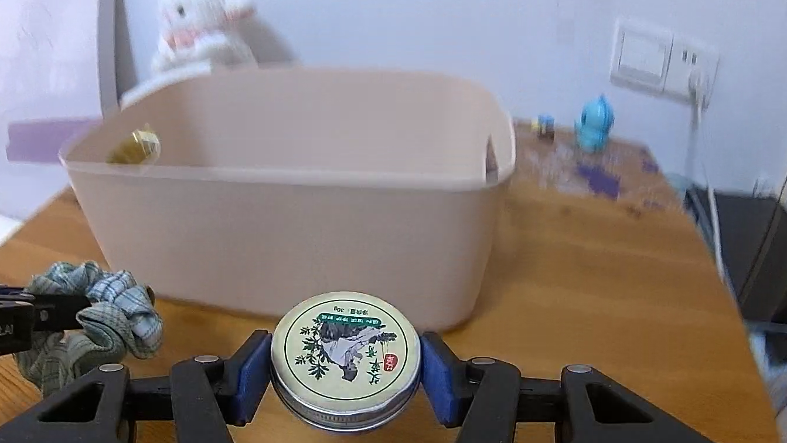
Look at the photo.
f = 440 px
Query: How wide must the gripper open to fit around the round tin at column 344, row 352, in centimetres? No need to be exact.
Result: 4
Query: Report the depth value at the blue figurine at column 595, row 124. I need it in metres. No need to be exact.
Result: 0.50
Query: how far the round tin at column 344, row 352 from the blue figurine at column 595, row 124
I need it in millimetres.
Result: 528
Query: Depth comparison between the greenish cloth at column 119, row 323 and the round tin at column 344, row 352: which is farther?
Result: greenish cloth
